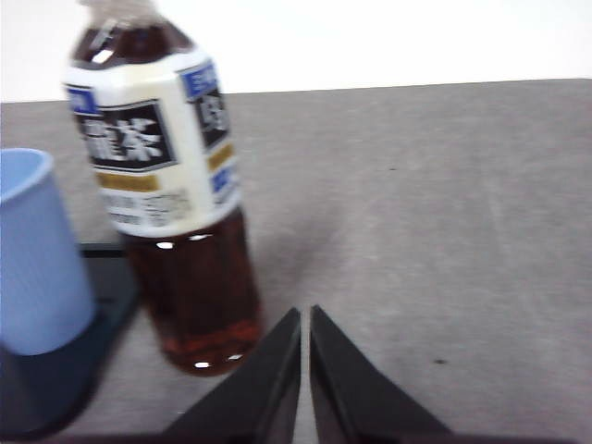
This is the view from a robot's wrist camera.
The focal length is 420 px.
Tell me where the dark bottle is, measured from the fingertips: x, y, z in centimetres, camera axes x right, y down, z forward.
(-6.0, -5.0, 6.4)
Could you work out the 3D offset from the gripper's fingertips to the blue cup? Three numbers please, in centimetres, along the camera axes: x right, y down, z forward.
(-14.5, -1.1, 10.1)
